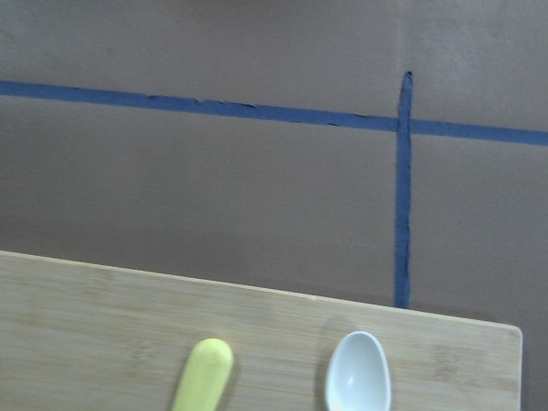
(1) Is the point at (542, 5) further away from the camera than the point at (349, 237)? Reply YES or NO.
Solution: YES
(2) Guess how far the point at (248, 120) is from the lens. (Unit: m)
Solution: 0.273
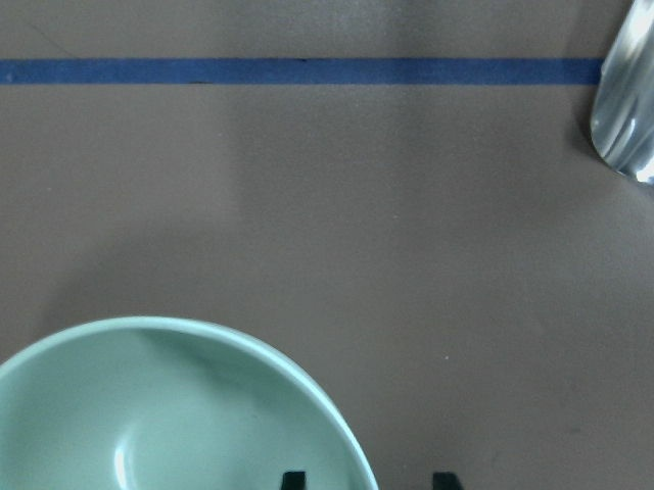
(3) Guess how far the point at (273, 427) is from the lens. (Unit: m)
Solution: 0.183
